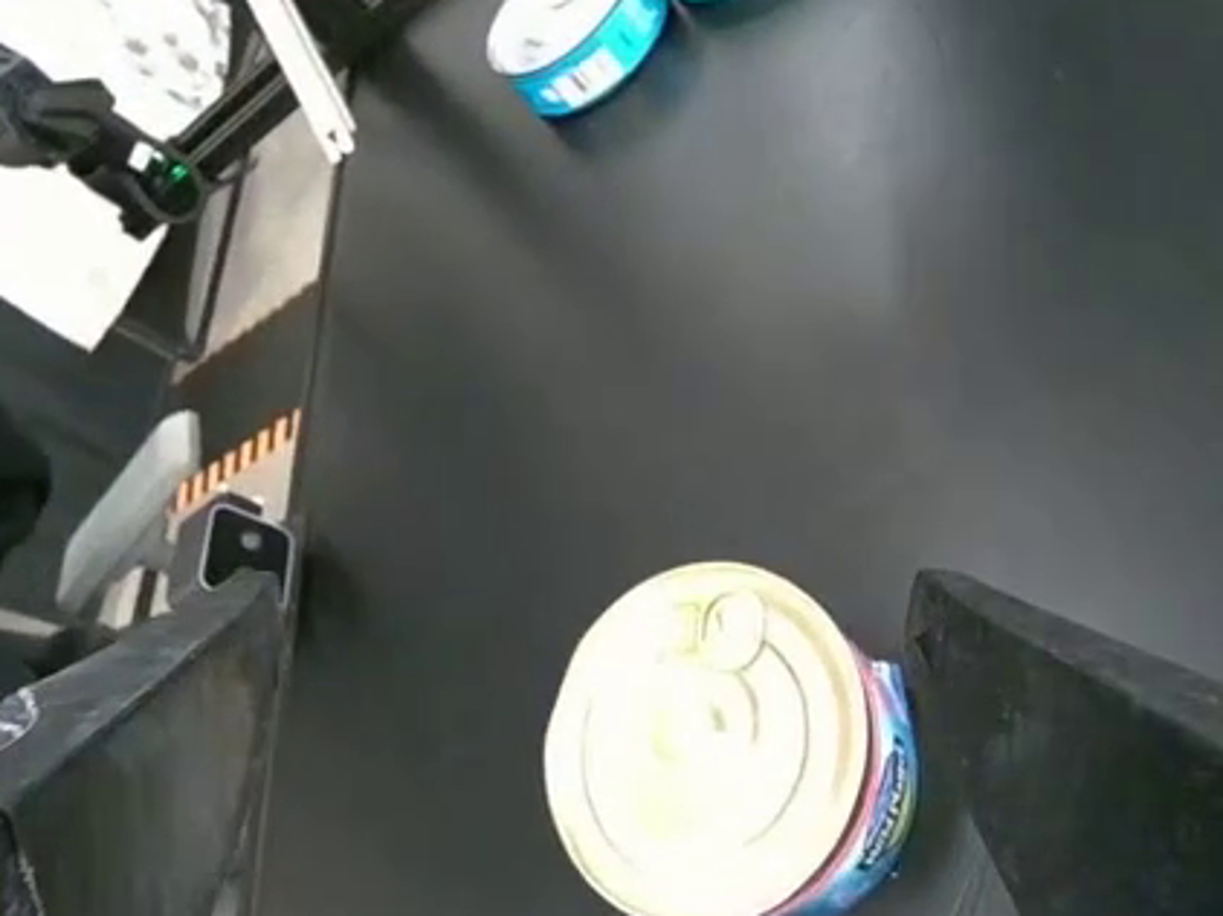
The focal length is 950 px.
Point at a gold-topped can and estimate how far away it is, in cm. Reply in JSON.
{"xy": [723, 743], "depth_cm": 21.7}
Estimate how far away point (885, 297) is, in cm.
29.1
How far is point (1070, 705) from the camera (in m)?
0.081
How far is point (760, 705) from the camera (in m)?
0.215
